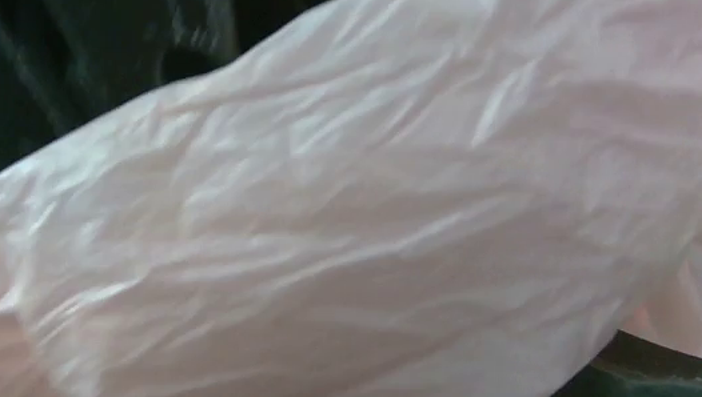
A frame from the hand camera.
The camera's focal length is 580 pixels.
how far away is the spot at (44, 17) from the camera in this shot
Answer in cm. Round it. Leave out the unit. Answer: 6
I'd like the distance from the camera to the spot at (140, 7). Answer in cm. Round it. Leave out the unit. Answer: 6
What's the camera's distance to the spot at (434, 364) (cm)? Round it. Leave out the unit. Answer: 7
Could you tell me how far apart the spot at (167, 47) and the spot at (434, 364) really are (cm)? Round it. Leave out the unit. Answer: 5
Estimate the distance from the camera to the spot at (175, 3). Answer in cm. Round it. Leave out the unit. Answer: 6
